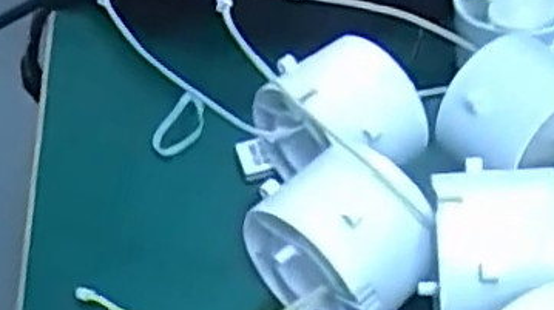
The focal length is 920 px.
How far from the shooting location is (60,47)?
1.309ft

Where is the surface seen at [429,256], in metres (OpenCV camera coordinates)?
(0.043, 0.029, 0.260)

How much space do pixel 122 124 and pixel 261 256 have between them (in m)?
0.112

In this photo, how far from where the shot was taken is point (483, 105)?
0.290m

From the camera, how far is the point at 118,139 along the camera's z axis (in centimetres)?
36.5

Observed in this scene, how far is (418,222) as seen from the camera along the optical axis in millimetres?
257

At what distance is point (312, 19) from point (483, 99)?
0.096 metres

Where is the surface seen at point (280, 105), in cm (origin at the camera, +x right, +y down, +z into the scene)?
(0.1, -1.6, 30.3)

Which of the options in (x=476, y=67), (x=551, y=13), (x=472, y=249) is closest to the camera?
(x=472, y=249)

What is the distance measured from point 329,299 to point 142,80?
149 mm

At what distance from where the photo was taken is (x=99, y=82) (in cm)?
38.2

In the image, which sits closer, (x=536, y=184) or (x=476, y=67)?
(x=536, y=184)

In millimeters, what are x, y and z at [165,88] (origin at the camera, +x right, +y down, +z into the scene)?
(-44, -26, 363)

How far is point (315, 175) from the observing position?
0.269 metres

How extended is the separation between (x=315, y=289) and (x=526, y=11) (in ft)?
0.472

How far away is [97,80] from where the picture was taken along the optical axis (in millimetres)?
382

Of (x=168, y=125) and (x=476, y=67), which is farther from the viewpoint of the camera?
(x=168, y=125)

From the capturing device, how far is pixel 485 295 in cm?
24.3

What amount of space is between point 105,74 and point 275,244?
0.145 m

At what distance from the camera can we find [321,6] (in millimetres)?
346

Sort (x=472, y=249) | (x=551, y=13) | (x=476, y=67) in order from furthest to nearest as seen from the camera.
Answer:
(x=551, y=13), (x=476, y=67), (x=472, y=249)

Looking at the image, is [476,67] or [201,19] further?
[201,19]
